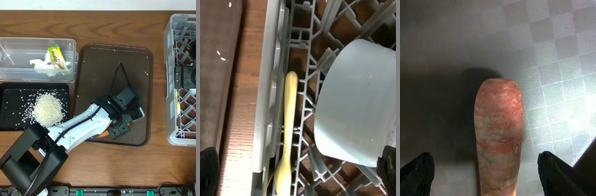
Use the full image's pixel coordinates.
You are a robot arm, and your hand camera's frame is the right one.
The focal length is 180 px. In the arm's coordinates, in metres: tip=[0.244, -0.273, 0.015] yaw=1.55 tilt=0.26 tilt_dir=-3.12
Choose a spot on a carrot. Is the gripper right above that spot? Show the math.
Carrot: at (498, 130)
Where the gripper would land: (482, 160)
Offset right in the image ≈ 0.008 m
Offset up in the image ≈ 0.020 m
Image right, in the arm's axes = (cos(yaw), sin(yaw)) = (cos(1.55), sin(1.55)) = (0.021, 1.000)
Image up, in the arm's axes = (-sin(yaw), cos(yaw)) = (-1.000, 0.021)
Move = offset right · image right + offset up · image up = 0.008 · (0.021, 1.000) + 0.020 · (-1.000, 0.021) = (-0.020, 0.008) m
New position = tip + move = (0.244, -0.273) + (-0.020, 0.008) = (0.224, -0.265) m
Length of the move = √((-0.020)² + 0.008²) = 0.022 m
Lined up (within 0.02 m)? 0.022 ≥ 0.02, so no
